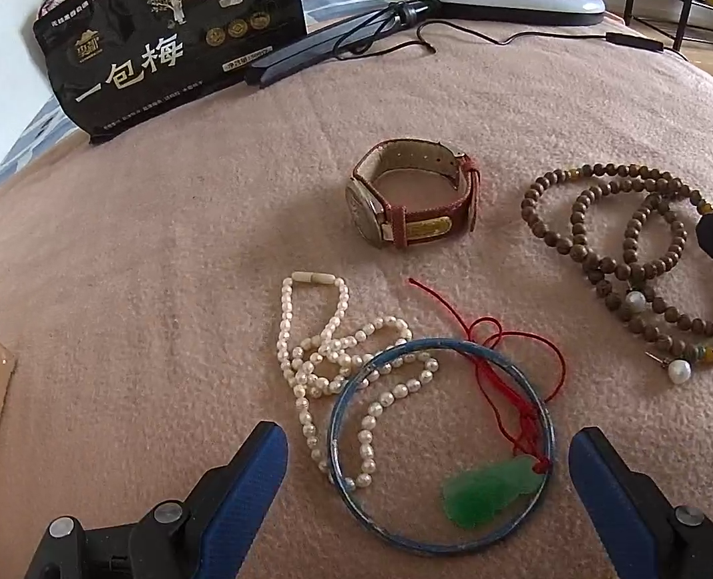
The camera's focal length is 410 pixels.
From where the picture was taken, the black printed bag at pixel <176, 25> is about 10.9 inches away.
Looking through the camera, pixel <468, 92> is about 9.9 inches away.
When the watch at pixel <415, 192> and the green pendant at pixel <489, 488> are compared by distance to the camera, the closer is the green pendant.
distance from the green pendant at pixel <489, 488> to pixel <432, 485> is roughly 0.7 inches
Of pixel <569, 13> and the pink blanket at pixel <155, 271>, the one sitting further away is pixel <569, 13>.
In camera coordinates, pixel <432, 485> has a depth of 4.4 inches.
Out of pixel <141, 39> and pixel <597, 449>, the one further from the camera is pixel <141, 39>.
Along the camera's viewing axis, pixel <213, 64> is 12.2 inches out.
